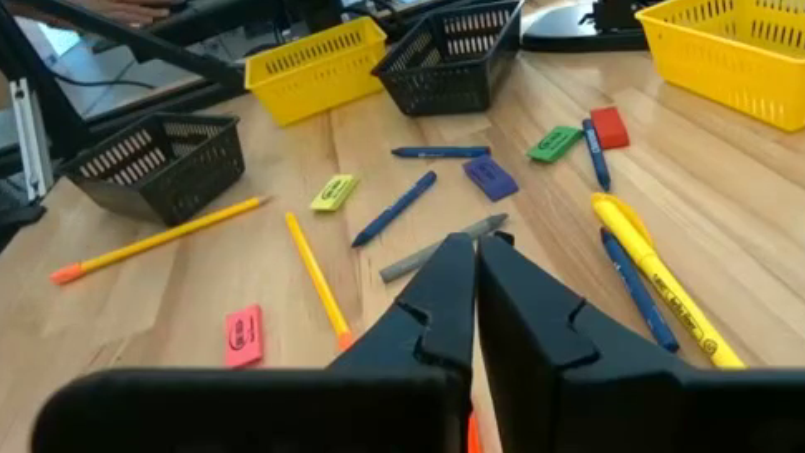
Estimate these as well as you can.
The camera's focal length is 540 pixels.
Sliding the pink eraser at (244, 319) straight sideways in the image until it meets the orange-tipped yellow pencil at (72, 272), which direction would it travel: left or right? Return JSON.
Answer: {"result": "left"}
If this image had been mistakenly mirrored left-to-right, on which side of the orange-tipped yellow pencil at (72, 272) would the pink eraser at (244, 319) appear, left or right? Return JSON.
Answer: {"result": "left"}
